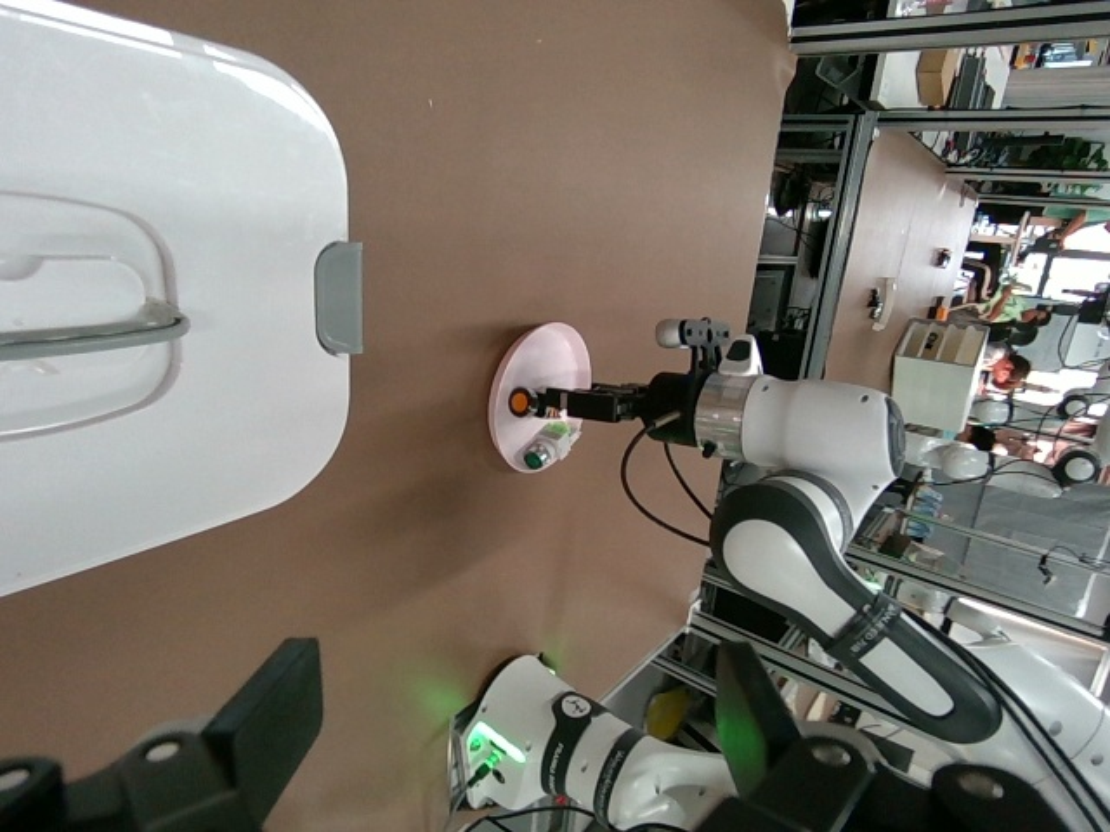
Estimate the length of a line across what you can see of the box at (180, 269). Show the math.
Actual span ~ 23.8 cm
Opposite edges: (180, 35), (180, 538)
Span in the image = 538 - 35 = 503 px
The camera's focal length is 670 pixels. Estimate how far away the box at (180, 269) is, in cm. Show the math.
Distance from the camera = focal length * actual span / span in the image = 670 * 23.8 / 503 = 31.7 cm
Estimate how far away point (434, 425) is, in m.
0.692
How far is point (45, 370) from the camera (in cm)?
28.0
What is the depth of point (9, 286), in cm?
26.4
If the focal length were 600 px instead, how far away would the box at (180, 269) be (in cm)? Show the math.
Distance from the camera = focal length * actual span / span in the image = 600 * 23.8 / 503 = 28.4 cm
